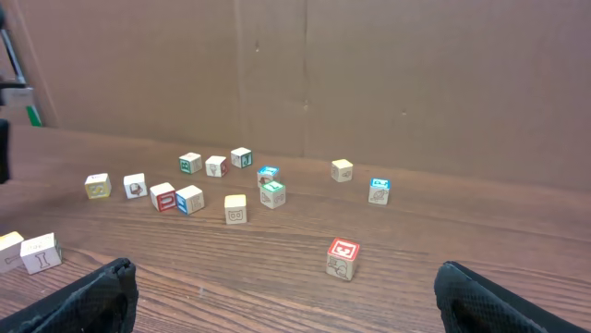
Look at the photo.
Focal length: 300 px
Compared with the jaws, the red-topped cube at pixel (342, 257) is off to the right.
The red-topped cube at pixel (342, 257) lies ahead of the gripper tips, along the gripper axis, by 18.3 centimetres.
